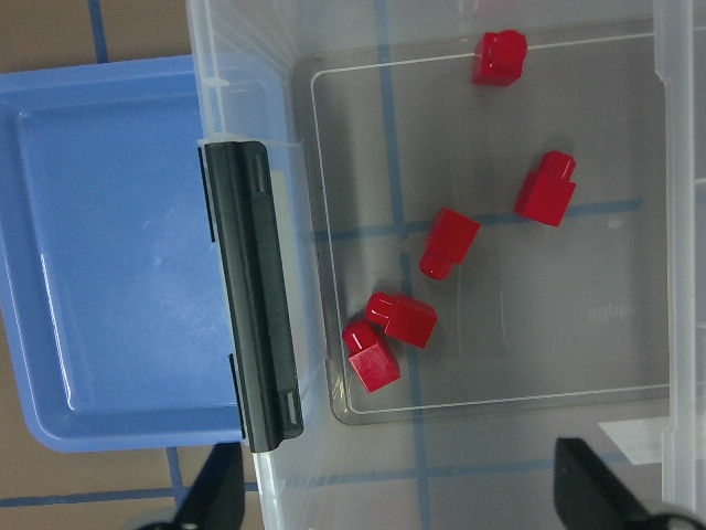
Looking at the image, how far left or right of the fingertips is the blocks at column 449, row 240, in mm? right by 63 millimeters
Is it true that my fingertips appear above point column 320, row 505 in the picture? yes
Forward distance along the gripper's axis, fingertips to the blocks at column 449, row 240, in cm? 25.8 centimeters
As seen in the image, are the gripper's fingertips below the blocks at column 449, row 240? yes
